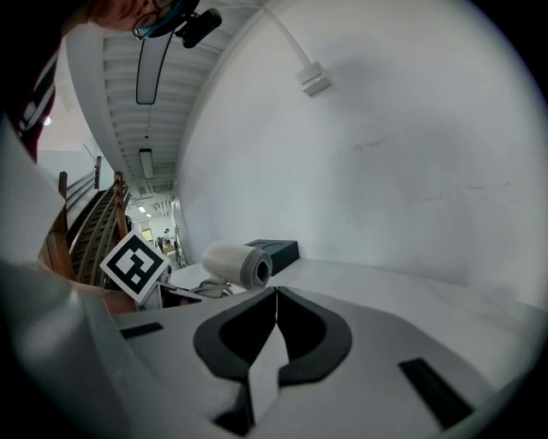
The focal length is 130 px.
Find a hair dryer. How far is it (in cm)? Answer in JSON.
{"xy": [237, 263], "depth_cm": 18.7}
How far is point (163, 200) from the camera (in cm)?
322.6
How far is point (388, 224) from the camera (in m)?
0.257
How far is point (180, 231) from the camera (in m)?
2.818
